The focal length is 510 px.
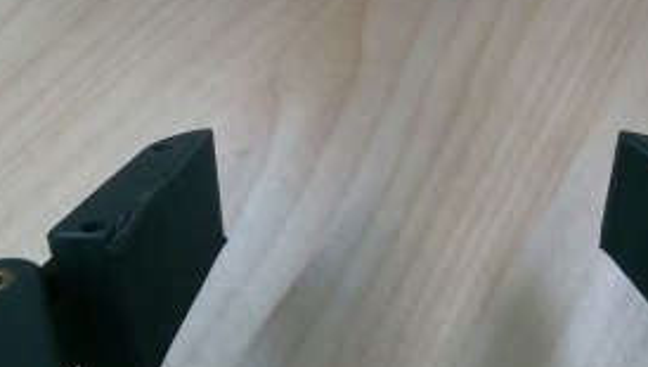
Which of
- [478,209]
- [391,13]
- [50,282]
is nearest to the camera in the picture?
[50,282]

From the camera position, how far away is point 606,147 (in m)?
0.129

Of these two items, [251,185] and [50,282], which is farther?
[251,185]

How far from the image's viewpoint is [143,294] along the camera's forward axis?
70mm

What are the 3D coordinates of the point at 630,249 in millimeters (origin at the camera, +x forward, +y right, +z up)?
(85, 53, -12)

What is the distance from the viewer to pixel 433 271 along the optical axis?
121 millimetres

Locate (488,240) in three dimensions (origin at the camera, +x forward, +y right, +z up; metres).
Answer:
(0.123, 0.040, -0.014)

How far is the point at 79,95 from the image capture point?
15.4 centimetres

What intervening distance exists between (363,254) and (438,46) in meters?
0.066

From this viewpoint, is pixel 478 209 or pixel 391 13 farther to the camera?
pixel 391 13

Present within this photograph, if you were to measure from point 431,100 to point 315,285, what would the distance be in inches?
2.33

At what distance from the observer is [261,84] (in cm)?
14.9

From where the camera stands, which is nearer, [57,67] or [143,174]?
[143,174]

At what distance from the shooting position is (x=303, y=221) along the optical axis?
0.428 ft

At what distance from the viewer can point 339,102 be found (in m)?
0.143

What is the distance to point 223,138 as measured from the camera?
14.3 centimetres

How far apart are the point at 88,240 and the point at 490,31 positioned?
0.412 feet

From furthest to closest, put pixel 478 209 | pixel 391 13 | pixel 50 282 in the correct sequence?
pixel 391 13 → pixel 478 209 → pixel 50 282

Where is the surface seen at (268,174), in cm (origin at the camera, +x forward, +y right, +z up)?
(13.7, -1.4, 0.3)

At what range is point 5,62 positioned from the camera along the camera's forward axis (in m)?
0.163

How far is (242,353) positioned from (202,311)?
0.014m

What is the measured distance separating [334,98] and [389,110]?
0.052ft
